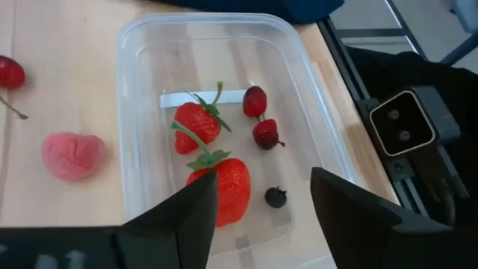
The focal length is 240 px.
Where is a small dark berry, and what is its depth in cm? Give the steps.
Location: (275, 197)
Endpoints: (264, 197), (286, 197)
Apparent size = 286 - 264 = 22 px
True size ≈ 1.5 cm
Distance from the camera = focal length × true size / apparent size = 240 × 1.5 / 22 = 16.4 cm
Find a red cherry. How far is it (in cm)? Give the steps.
Location: (9, 72)
Endpoints: (12, 59), (12, 89)
Apparent size = 89 - 59 = 30 px
True size ≈ 2.0 cm
Distance from the camera = focal length × true size / apparent size = 240 × 2.0 / 30 = 16.0 cm
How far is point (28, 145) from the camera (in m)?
0.16
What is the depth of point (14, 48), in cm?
17.9
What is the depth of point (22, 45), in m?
0.18
